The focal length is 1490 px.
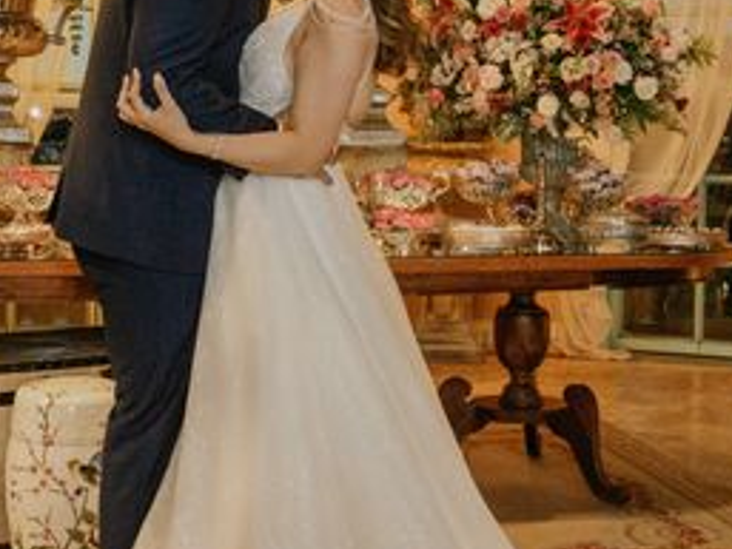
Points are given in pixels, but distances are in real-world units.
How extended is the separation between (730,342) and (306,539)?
5245 millimetres

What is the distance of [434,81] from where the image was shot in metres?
4.43

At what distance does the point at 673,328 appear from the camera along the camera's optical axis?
7.63 m

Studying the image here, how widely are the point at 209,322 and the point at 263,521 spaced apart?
389 mm

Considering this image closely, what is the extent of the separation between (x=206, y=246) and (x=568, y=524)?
1.99m

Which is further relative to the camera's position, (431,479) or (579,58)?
(579,58)

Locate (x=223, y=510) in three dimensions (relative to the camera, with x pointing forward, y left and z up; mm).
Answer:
(2698, 256, -420)

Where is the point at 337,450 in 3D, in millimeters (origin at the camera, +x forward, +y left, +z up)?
(2711, 53, -314)

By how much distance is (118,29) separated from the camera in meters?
2.83

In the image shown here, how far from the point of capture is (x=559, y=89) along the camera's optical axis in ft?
14.4

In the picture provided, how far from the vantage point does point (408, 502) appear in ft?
8.95

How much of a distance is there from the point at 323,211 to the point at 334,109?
0.20 meters

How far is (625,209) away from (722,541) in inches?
40.0

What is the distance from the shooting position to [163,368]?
284 centimetres

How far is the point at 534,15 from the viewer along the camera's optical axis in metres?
4.38

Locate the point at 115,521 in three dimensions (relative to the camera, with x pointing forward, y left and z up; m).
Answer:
(2.90, 0.49, -0.48)

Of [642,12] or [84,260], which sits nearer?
[84,260]

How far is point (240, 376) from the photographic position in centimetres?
274

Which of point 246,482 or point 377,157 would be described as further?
point 377,157

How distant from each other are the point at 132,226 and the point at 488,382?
4.07 m

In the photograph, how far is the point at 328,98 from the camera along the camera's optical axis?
276 cm
